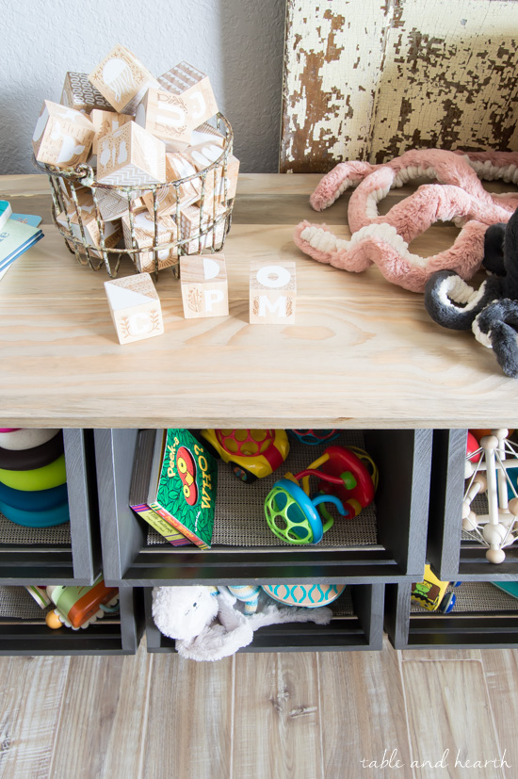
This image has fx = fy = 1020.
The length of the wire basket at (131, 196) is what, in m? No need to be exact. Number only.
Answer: 0.2
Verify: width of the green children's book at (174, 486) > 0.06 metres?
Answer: yes
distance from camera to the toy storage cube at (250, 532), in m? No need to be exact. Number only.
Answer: 1.3
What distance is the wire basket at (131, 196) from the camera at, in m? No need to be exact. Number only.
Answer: 1.1
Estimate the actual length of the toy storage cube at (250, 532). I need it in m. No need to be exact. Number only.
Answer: 0.4
